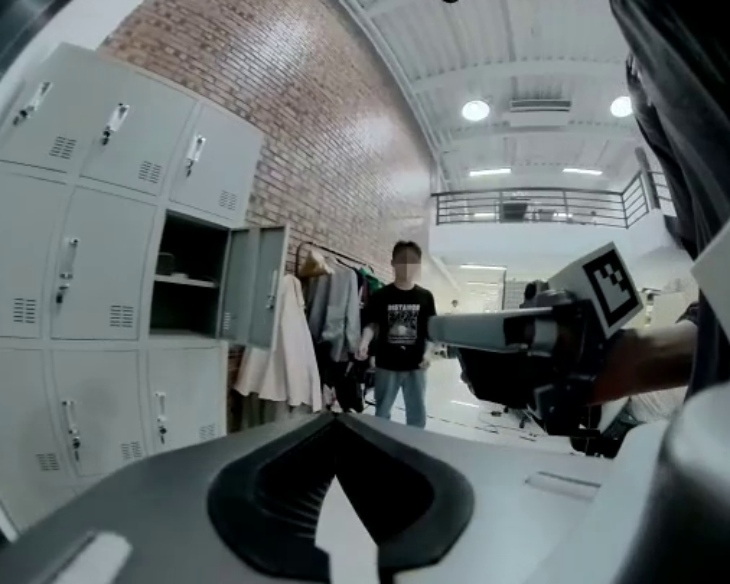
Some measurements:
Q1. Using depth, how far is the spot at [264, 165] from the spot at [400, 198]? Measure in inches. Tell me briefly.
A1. It comes to 98.4 in.

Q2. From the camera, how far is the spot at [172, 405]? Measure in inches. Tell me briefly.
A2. 19.9 in from the camera.

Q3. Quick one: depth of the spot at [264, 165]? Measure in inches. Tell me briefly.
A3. Depth: 48.8 in.

